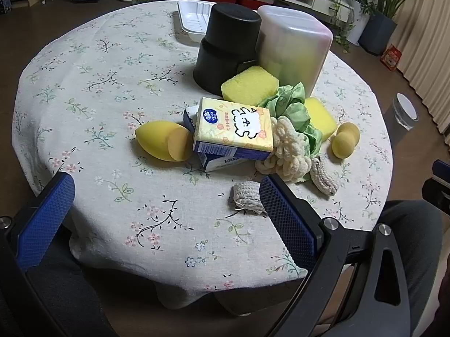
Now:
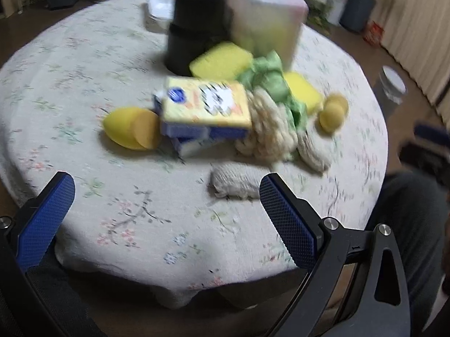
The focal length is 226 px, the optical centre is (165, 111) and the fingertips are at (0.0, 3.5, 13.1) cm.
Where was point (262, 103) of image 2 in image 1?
[284, 130]
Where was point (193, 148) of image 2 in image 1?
[219, 164]
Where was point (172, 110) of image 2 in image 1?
[205, 129]
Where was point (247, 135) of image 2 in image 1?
[267, 158]
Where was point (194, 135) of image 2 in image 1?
[221, 154]
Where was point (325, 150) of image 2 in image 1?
[333, 176]
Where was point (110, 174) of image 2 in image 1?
[140, 181]
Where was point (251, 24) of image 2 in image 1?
[280, 51]
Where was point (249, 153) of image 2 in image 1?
[267, 173]
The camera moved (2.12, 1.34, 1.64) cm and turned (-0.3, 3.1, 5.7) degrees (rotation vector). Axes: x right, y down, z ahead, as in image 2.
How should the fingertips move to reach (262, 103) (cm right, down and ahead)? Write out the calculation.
Match in image 1: (284, 130)
Lens distortion: too large to triangulate
Depth by eye ~ 18.5 cm
Right of the camera ~ 8.4 cm
Down from the camera ~ -0.6 cm
From the fingertips = (right, down, depth) - fingertips = (8.4, -0.6, 18.5) - (0.0, 3.5, 13.1) = (8.4, -4.1, 5.4) cm
Between the fingers? no
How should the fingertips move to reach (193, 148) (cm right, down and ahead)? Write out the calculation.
Match in image 1: (219, 164)
Lens distortion: too large to triangulate
Depth by eye ~ 20.9 cm
Right of the camera = (x - centre x) * depth / focal length = (193 - 165) * 20.9 / 226 = 2.6 cm
Down from the camera = (y - centre y) * depth / focal length = (148 - 111) * 20.9 / 226 = 3.4 cm
From the fingertips = (right, down, depth) - fingertips = (2.6, 3.4, 20.9) - (0.0, 3.5, 13.1) = (2.6, -0.1, 7.8) cm
Between the fingers? no
